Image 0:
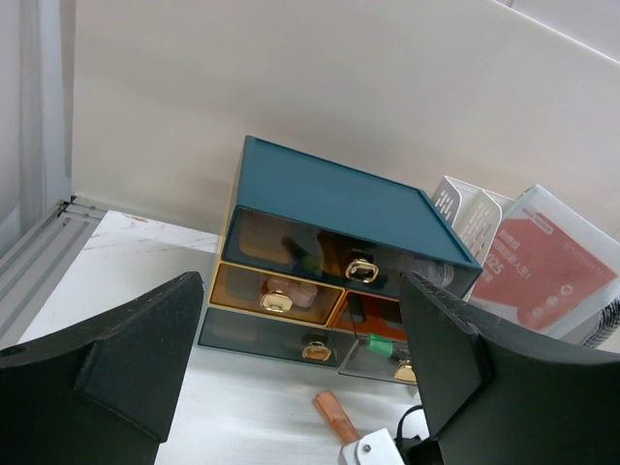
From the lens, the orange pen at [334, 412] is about 19.6 in away.
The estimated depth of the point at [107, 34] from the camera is 22.8 in.
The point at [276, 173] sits 20.2 in from the camera.
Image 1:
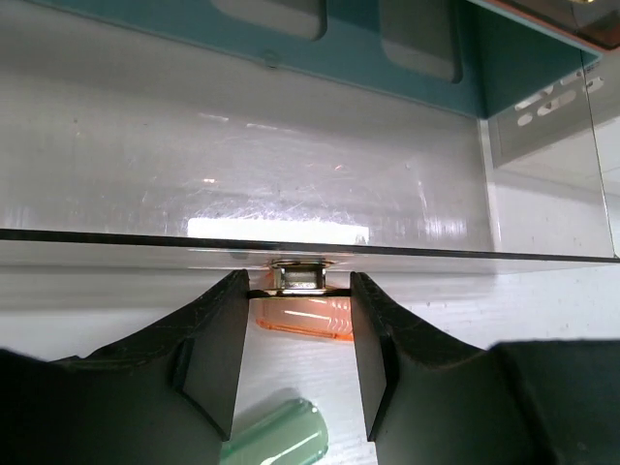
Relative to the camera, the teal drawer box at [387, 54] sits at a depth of 9.6 in.
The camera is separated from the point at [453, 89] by 10.4 in.
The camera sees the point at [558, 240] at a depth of 11.3 in.
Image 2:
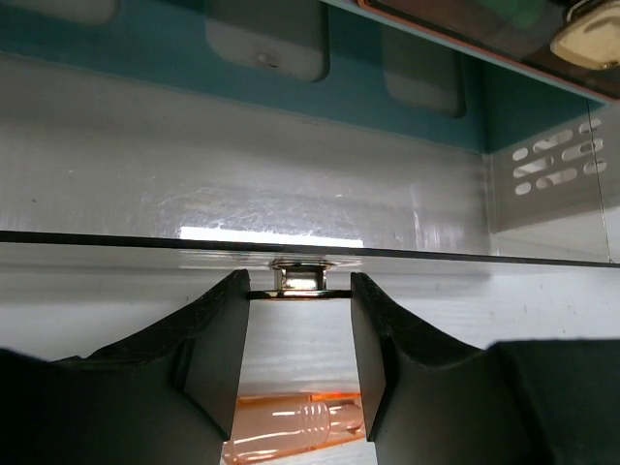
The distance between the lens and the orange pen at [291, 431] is 6.5 in.
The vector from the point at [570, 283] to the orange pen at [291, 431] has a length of 9.9 in.
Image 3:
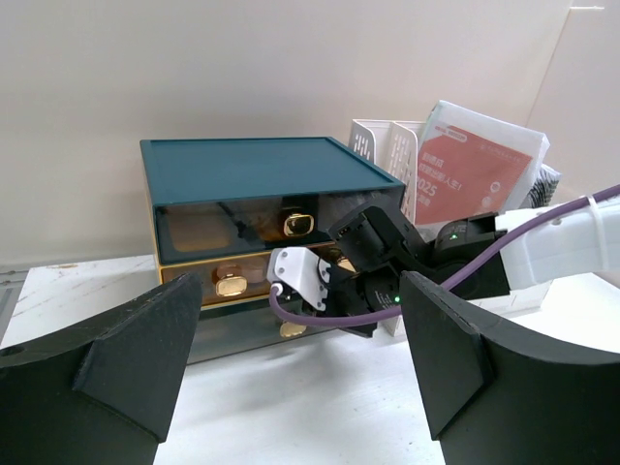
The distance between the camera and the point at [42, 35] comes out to 20.7 in.
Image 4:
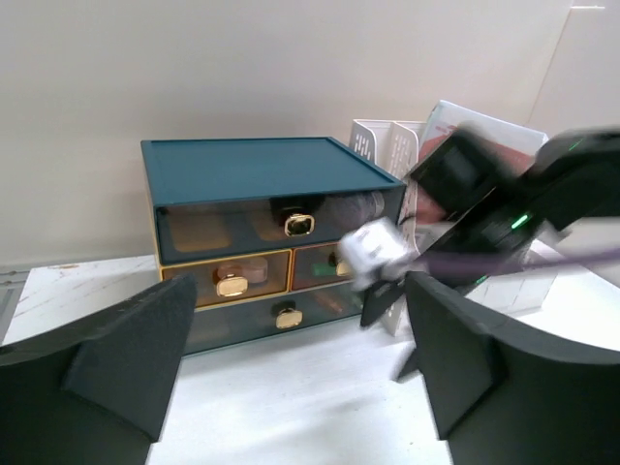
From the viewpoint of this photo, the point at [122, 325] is 3.7 in away.
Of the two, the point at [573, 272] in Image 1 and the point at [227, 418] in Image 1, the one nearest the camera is the point at [227, 418] in Image 1.
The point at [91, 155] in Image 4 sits 24.6 in from the camera.
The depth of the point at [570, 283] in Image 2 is 11.5 in.
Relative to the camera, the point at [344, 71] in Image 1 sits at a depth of 9.0 in.
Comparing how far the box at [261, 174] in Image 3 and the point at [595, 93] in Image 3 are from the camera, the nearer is the box at [261, 174] in Image 3.
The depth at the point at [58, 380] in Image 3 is 2.6 in.
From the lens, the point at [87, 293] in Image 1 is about 5.9 in away.
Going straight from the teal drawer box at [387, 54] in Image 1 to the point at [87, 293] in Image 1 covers 8.6 in.
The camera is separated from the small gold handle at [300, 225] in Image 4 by 18.5 in.
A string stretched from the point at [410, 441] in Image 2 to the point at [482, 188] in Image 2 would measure 9.3 in.
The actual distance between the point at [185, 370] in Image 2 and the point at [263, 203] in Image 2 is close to 4.9 in.
